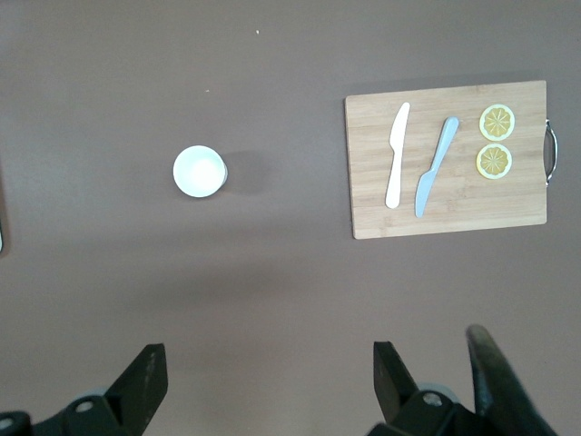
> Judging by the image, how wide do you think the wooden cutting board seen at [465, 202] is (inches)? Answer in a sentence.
The wooden cutting board seen at [465, 202] measures 12.9 inches across.
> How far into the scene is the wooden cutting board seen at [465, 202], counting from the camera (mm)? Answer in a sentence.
The wooden cutting board seen at [465, 202] appears at a camera distance of 592 millimetres.
